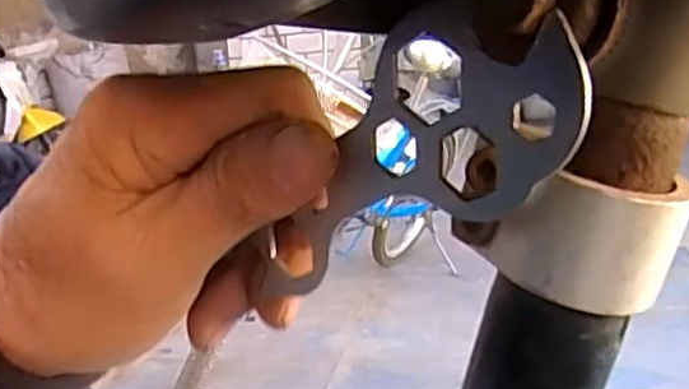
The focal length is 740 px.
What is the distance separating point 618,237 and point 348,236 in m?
1.894

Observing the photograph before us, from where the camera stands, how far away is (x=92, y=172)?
181 mm

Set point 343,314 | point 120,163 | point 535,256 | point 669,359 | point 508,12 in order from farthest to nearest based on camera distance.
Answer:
1. point 343,314
2. point 669,359
3. point 120,163
4. point 535,256
5. point 508,12

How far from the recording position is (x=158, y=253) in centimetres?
17.7

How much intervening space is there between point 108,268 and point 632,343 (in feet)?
5.008

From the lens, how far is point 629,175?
14.2 centimetres

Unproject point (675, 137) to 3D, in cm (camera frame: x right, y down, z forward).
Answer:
(6.3, -1.1, 14.1)

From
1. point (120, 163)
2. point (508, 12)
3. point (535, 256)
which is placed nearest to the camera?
point (508, 12)

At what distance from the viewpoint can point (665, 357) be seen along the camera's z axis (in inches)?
59.25

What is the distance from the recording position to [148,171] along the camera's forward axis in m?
0.184

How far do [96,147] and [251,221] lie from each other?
0.137ft

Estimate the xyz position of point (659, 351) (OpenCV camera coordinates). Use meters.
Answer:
(0.649, 0.323, 1.528)

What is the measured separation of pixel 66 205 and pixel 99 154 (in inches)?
0.57

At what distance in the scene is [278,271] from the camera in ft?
0.678

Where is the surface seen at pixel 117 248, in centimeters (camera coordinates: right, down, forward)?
(-5.4, 1.3, 17.7)

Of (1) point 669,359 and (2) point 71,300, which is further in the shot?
(1) point 669,359

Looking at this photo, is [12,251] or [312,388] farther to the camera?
[312,388]

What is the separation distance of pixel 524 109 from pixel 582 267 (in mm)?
34

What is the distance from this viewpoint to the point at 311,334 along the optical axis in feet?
5.894

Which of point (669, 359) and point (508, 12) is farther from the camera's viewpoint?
point (669, 359)

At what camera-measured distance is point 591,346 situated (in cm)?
15.5

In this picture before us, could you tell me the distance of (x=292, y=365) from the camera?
1663 millimetres

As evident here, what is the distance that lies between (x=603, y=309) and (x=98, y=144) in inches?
4.80
